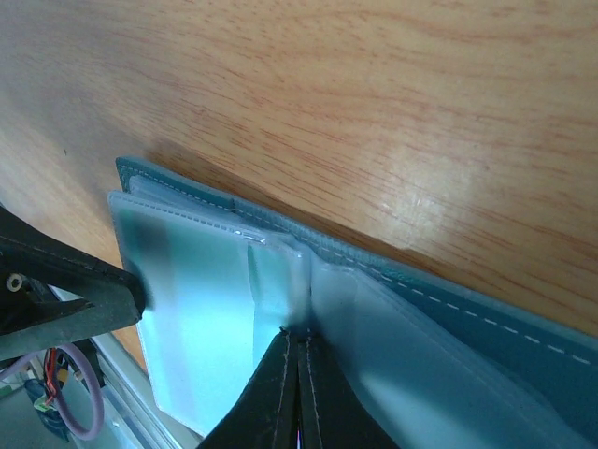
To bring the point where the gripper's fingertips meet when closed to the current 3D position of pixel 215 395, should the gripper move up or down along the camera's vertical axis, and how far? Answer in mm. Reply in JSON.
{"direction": "down", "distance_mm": 25}

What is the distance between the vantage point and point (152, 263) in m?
0.11

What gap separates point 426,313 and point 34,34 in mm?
184

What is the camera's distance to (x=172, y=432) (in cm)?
22.8

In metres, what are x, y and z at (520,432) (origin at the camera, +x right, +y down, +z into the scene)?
(0.038, 0.036, 0.062)

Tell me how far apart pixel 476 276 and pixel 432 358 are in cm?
1.9

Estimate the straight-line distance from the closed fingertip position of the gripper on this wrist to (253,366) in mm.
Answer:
17

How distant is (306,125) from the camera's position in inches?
2.90

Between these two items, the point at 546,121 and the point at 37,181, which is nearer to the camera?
the point at 546,121

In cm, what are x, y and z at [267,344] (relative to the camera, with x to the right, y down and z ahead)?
(-0.7, 3.2, 9.6)

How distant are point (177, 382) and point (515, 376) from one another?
0.373ft

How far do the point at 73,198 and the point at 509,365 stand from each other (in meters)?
0.21

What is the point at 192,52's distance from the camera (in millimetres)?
89

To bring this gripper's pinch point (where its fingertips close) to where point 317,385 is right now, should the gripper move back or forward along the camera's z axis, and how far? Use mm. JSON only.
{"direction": "back", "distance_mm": 29}

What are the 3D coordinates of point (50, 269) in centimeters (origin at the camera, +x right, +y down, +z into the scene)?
(-7.3, 1.4, 10.8)

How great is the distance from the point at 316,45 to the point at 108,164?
114 millimetres

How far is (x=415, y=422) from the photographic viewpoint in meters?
0.08

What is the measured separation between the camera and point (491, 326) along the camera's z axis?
6.1 centimetres

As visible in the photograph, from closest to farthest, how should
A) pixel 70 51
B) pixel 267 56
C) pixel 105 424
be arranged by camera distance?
1. pixel 267 56
2. pixel 70 51
3. pixel 105 424

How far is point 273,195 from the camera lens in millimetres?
88

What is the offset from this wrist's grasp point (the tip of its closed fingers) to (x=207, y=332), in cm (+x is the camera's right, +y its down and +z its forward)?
(-2.7, -0.1, 1.4)

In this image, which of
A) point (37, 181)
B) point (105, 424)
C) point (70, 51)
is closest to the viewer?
point (70, 51)

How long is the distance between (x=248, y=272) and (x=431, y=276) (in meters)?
0.04

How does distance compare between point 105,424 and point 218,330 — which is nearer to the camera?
point 218,330

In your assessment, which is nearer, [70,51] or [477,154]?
[477,154]

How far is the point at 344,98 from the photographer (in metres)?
0.07

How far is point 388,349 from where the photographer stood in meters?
0.07
